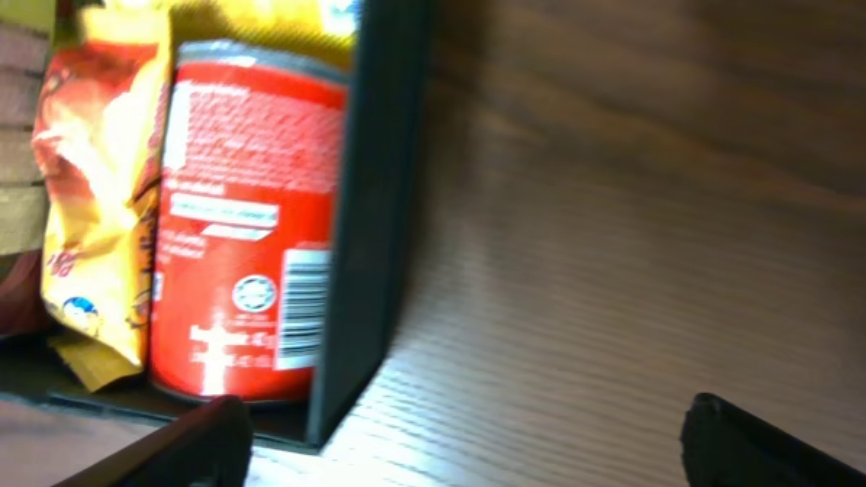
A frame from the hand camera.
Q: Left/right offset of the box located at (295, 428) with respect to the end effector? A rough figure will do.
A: 46 mm left
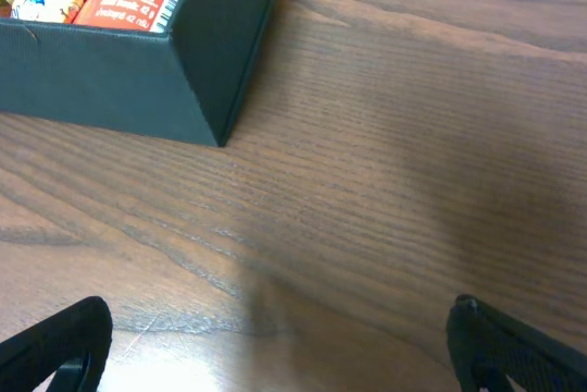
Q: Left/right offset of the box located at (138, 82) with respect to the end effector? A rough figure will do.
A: 59 mm left
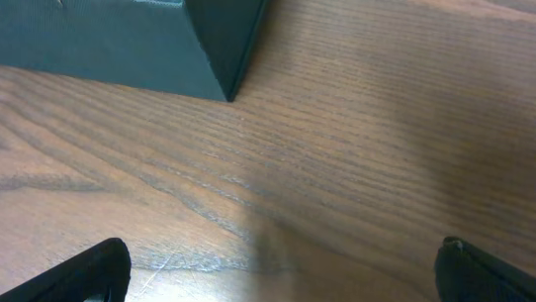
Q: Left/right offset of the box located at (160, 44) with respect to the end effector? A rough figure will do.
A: 57 mm left
